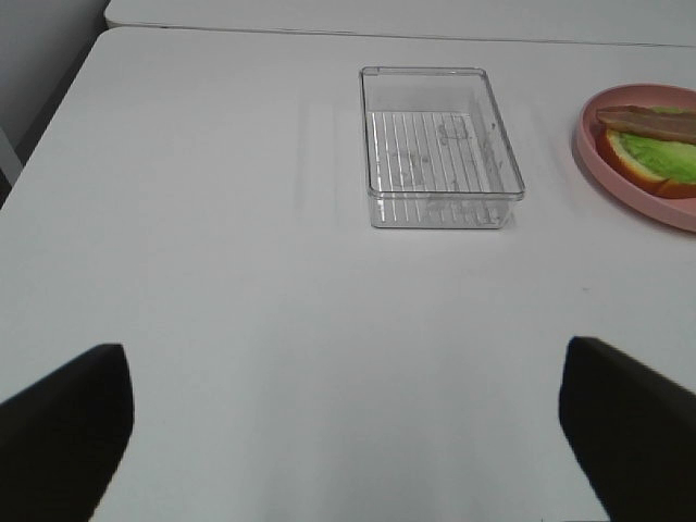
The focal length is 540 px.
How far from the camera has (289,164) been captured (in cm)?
52.7

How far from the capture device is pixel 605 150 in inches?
21.17

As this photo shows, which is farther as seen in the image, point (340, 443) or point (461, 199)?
point (461, 199)

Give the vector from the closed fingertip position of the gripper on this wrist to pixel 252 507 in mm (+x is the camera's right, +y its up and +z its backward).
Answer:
(-55, -130, -203)

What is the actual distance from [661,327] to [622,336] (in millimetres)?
35

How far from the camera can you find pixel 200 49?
0.658 metres

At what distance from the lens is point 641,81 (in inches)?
25.45

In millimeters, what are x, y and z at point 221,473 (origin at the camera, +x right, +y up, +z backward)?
(-77, -147, -336)

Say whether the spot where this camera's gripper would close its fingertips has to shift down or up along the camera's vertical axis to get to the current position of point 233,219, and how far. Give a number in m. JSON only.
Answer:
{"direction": "up", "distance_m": 0.048}

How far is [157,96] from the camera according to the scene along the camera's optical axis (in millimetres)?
592

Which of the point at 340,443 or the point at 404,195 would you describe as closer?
the point at 340,443

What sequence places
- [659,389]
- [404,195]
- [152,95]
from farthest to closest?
[152,95] > [404,195] > [659,389]

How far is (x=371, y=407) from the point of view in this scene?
0.366m

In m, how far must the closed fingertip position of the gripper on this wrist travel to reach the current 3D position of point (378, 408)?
0.260

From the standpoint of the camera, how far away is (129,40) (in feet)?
2.180

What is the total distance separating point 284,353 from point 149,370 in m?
0.094

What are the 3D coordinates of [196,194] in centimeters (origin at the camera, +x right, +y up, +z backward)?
(-13.8, 4.0, -49.5)

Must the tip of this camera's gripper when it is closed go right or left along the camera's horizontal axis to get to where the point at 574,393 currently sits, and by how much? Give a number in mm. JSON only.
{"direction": "right", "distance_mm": 49}

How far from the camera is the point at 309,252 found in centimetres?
45.5

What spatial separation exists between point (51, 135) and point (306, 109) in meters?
0.258

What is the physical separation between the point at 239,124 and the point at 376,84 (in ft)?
0.498

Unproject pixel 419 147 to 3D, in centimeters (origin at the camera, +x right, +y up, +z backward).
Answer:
(7.6, 9.3, -55.5)

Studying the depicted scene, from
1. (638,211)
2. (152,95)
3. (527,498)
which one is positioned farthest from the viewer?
(152,95)

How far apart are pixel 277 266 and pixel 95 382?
340 mm

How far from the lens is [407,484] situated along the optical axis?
335 mm

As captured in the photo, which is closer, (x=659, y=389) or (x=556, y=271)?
(x=659, y=389)

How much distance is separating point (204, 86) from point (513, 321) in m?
0.418
